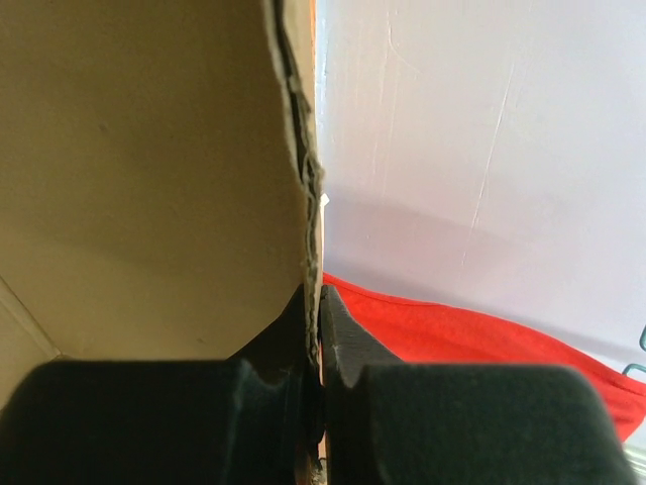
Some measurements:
Query: What's the distance from my viewpoint to the spot at (x=603, y=110) in inches?
Result: Around 16.8 in.
Query: What is the distance between the camera and the spot at (x=139, y=146) in inches?
Result: Around 5.9 in.
Query: depth of the spot at (x=642, y=237)
Measure in inches.
Result: Around 18.8 in.
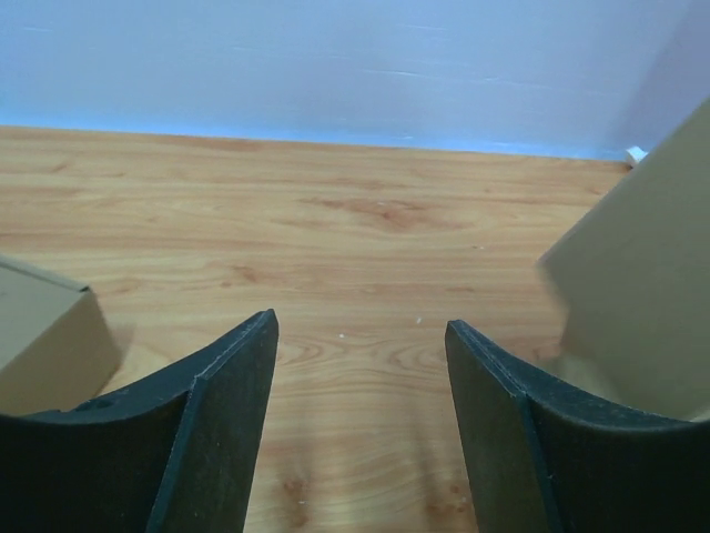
Query: What's the distance from my viewpoint to the spot at (x=284, y=341) in inches?
Result: Around 12.3 in.
Query: What is the distance between the camera and the spot at (x=81, y=393) in inches?
Result: Around 9.9 in.
Query: depth of the spot at (x=494, y=303)
Measure in inches.
Result: Around 14.6 in.
